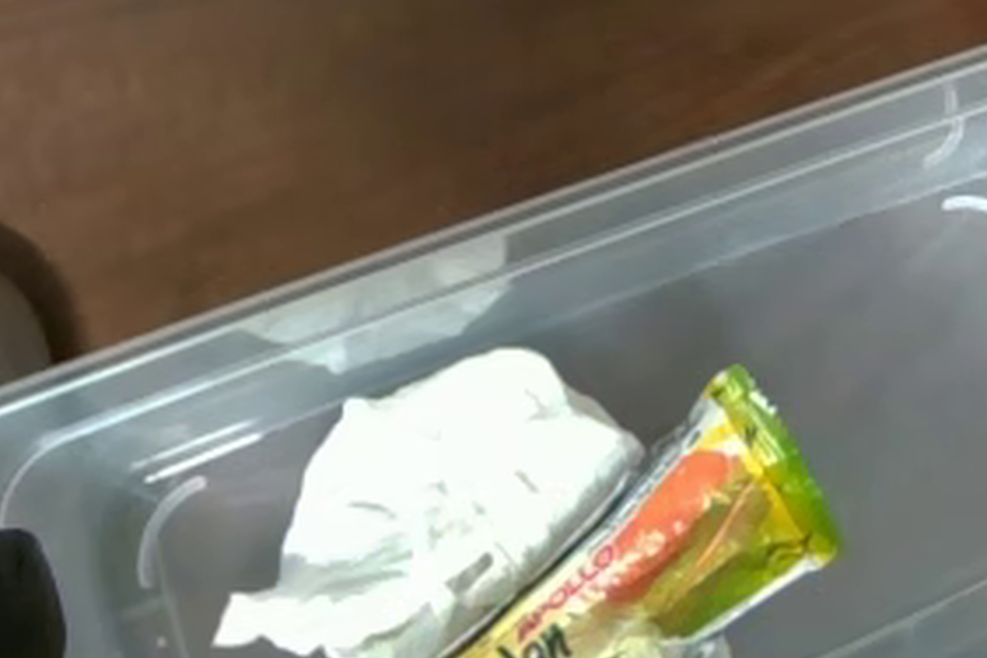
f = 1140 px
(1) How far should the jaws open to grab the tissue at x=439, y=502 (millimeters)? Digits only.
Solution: 62
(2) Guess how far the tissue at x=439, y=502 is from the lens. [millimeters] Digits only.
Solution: 293
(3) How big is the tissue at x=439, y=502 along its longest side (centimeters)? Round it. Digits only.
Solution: 10
